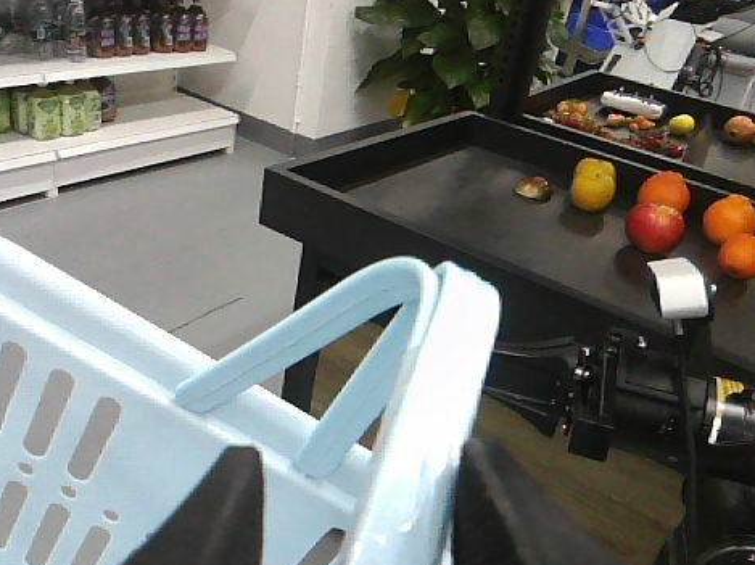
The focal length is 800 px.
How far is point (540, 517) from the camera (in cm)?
9.2
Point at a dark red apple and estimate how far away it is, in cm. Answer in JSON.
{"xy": [655, 227], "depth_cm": 136.0}
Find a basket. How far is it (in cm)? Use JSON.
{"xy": [44, 424], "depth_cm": 27.3}
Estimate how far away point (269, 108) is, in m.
3.427
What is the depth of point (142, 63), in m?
2.897
